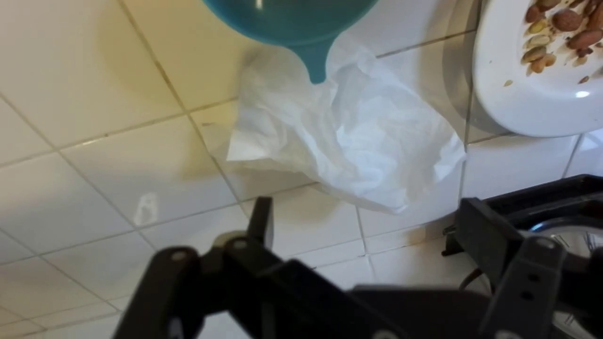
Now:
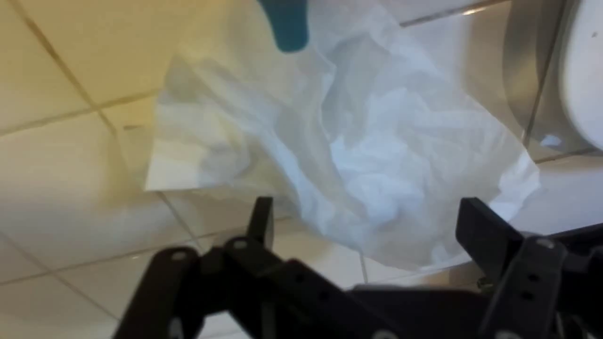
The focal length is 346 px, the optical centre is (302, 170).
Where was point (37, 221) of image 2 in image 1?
[134, 190]
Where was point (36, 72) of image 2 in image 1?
[155, 91]
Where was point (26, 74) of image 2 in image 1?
[149, 93]
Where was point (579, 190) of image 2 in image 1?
[511, 162]
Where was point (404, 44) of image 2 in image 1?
[379, 69]
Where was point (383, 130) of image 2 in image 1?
[368, 122]
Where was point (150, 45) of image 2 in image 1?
[225, 74]
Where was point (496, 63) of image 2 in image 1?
[439, 77]
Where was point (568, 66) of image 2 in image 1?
[478, 80]
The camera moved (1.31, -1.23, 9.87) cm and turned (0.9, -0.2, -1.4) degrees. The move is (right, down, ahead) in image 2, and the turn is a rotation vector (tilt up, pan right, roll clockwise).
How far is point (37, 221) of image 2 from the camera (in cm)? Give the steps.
Match in image 1: (134, 190)
Lens distortion: small
Without the rotation = (134, 190) rotated by (-0.9, 0.2, 1.4) degrees = (135, 191)
Disparity in x = 135 − 37 = 98 px
Pixels from centre = 135 − 302 = -167 px
Depth = (focal length × move right − pixels from centre × move ahead) ÷ disparity = (346 × 1.31 − (-167) × 9.87) ÷ 98 = (453.26 − (-1648.29)) ÷ 98 = 2101.55 ÷ 98 = 21.4 cm
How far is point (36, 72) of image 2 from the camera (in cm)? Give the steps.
Match in image 1: (155, 91)
Lens distortion: small
Without the rotation = (155, 91) rotated by (-0.9, 0.2, 1.4) degrees = (159, 93)
Disparity in x = 159 − 36 = 123 px
Pixels from centre = 159 − 302 = -143 px
Depth = (focal length × move right − pixels from centre × move ahead) ÷ disparity = (346 × 1.31 − (-143) × 9.87) ÷ 123 = (453.26 − (-1411.41)) ÷ 123 = 1864.67 ÷ 123 = 15.2 cm
